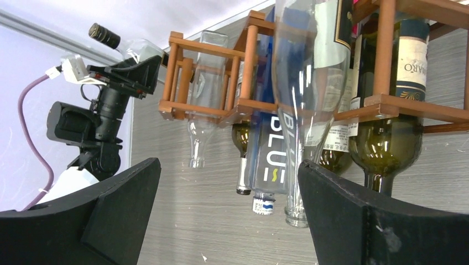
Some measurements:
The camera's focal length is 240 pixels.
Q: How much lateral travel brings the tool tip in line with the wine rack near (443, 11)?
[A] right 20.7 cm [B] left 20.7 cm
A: A
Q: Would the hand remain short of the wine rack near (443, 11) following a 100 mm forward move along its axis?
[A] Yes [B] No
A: A
